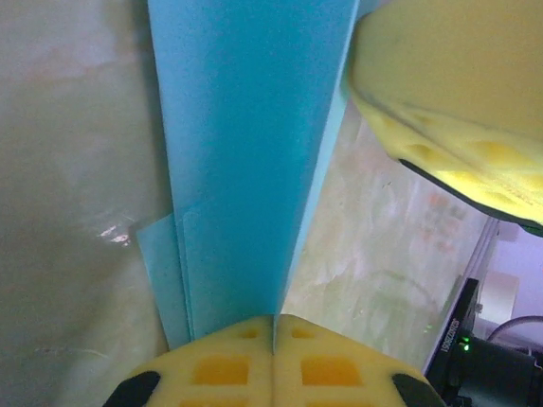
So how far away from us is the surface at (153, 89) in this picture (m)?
0.062 m
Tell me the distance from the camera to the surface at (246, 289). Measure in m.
0.077 m
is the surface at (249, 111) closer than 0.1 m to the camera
yes
